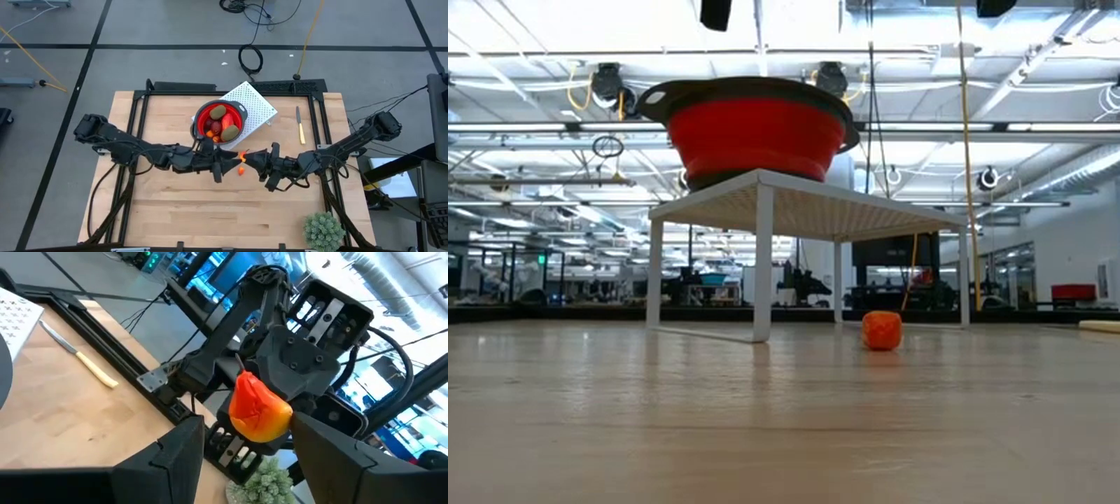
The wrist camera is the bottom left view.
For the fruit at (258,407), what's the left/right correction for the gripper?
0.5 cm to the right

